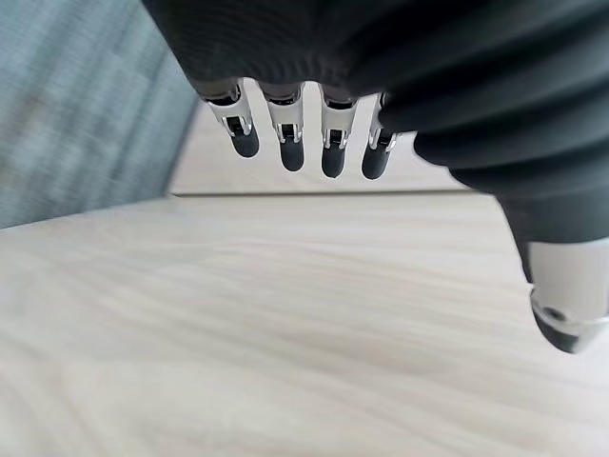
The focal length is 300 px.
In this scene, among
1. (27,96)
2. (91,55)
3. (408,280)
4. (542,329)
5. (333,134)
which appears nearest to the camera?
(542,329)

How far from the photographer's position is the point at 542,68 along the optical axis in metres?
0.042

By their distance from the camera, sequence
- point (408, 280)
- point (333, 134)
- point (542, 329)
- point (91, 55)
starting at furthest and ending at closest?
point (91, 55)
point (408, 280)
point (333, 134)
point (542, 329)

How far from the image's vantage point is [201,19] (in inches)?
2.48

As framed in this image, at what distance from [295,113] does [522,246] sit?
0.387 ft

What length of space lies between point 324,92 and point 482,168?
79 mm

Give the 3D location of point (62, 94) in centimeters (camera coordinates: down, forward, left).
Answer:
(-26.8, 53.5, 44.5)

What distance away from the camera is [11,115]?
19.08 inches

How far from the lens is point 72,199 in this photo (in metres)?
0.554

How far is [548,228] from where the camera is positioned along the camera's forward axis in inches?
2.58

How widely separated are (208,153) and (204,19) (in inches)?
25.82

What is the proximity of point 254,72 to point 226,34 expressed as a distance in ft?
0.040

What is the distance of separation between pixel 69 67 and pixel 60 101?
66 mm

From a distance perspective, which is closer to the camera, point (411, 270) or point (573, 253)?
point (573, 253)

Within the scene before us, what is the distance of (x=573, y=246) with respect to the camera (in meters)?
0.076

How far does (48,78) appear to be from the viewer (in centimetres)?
51.7

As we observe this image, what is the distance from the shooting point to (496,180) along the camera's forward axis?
0.064m

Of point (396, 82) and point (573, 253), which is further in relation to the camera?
point (573, 253)

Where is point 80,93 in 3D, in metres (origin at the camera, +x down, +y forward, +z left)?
(-0.280, 0.556, 0.428)

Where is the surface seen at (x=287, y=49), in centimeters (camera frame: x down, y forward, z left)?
(-4.1, 6.3, 0.5)

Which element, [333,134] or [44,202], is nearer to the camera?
[333,134]

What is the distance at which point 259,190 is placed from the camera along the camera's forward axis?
0.530 metres

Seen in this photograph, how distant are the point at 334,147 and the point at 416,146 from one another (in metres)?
0.105
